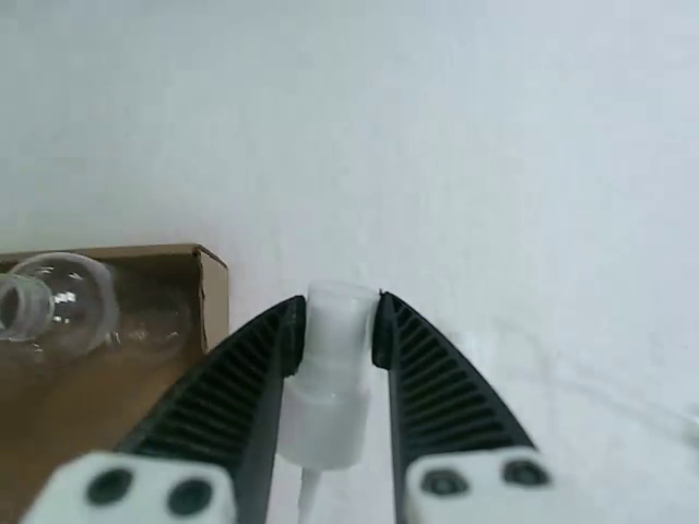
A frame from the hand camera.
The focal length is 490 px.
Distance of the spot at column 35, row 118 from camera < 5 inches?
nope
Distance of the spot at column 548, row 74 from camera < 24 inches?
yep
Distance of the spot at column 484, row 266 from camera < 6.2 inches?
nope
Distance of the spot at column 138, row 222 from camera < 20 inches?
yep
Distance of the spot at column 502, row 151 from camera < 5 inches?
nope
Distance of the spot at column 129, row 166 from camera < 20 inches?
yep
